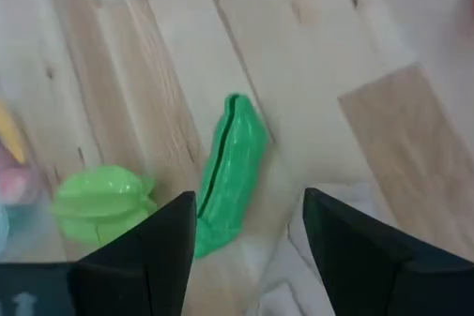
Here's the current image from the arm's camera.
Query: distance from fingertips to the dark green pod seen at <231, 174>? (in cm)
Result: 5.7
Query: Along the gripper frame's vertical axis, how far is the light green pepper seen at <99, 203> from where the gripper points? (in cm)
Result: down by 3.4
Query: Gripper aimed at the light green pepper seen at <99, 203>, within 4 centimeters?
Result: no
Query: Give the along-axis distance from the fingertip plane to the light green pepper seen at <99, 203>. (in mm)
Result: 58
